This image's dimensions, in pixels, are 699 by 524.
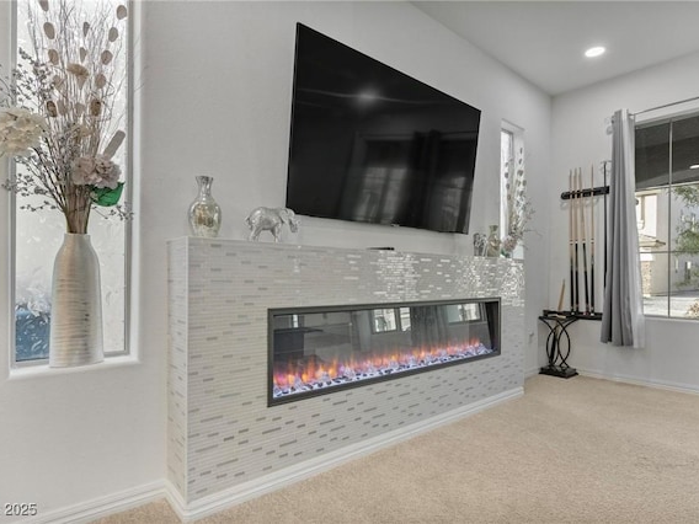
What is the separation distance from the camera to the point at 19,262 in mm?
1731

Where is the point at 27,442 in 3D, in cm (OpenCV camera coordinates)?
(-125, 70, 168)

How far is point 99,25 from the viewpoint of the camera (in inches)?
73.7

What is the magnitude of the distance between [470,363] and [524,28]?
2658mm

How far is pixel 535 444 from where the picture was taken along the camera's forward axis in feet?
8.11

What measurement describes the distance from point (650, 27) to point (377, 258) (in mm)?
2946

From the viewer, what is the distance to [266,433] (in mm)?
2009

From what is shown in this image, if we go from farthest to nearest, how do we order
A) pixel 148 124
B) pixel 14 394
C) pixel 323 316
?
pixel 323 316
pixel 148 124
pixel 14 394

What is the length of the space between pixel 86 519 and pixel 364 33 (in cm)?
303

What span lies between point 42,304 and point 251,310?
33.2 inches

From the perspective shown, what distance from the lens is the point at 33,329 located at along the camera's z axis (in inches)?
69.6

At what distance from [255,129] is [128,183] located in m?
0.70

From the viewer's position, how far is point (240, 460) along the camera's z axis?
192 cm

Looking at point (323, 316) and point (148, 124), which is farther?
point (323, 316)

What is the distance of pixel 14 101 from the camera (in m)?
1.67

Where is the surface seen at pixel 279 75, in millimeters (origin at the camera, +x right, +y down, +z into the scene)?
(-389, -1049, 2386)

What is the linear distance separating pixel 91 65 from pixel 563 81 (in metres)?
4.14

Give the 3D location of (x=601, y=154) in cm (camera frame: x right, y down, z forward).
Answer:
(251, -107, 414)

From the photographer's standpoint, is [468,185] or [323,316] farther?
[468,185]

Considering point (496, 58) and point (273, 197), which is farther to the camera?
point (496, 58)

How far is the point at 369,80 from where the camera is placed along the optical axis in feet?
8.67

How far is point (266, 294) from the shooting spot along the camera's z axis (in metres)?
2.02

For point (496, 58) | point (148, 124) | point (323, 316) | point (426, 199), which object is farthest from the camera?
point (496, 58)
